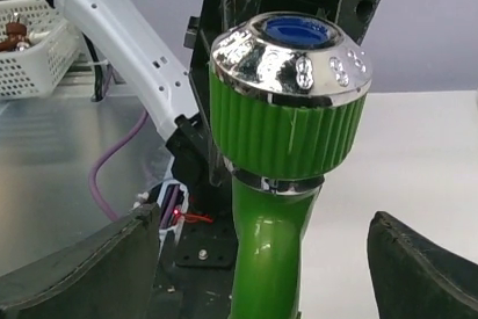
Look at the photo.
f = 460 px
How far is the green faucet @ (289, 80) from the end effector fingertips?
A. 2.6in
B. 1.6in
A
